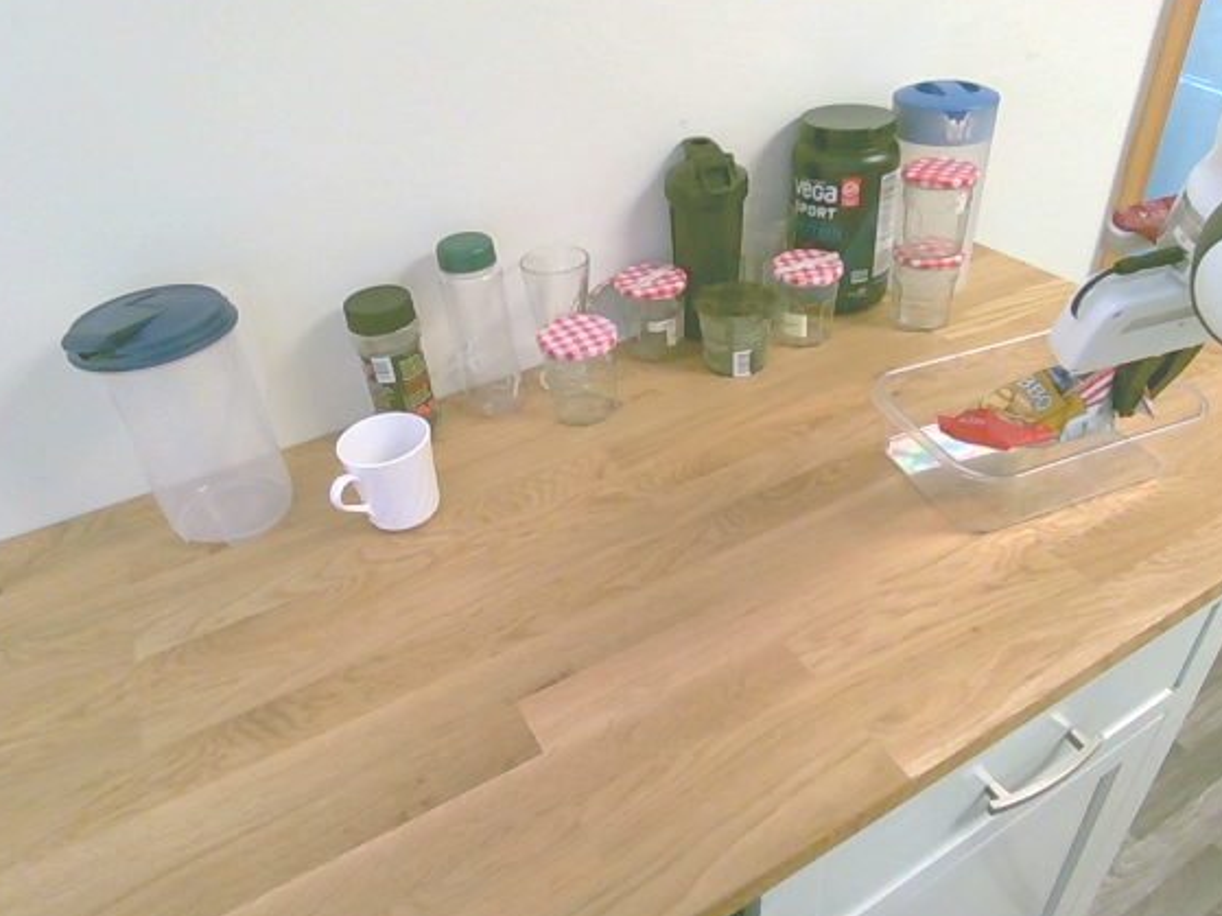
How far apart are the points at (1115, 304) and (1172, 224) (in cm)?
6.2
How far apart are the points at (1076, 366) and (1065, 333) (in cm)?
2.5
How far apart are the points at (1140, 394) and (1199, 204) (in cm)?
19.0
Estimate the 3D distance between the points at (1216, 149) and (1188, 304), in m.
0.111
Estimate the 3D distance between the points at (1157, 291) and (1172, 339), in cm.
6.7
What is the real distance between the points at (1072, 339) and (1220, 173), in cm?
13.1
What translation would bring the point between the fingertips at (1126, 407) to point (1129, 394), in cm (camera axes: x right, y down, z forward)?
-1.2, -0.9, -2.5
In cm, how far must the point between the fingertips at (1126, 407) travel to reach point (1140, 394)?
4.0
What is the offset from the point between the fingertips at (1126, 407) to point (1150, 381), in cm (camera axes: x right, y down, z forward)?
-1.0, -1.7, -5.0
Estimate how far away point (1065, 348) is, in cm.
60.7
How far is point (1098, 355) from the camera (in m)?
0.601
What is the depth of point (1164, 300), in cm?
56.6
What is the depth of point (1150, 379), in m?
0.662
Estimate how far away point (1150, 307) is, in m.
0.568
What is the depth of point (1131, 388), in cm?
68.3
